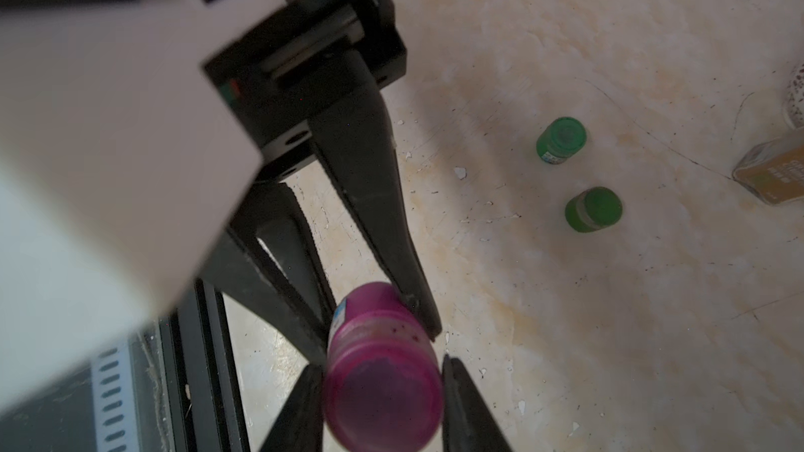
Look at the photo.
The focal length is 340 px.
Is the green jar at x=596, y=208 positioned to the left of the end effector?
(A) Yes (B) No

(B)

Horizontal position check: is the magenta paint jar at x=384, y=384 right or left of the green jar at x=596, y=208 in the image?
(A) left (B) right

(A)

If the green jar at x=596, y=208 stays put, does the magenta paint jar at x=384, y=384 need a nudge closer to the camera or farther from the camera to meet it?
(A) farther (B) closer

(A)

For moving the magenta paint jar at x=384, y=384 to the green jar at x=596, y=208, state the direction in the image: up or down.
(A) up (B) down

(A)

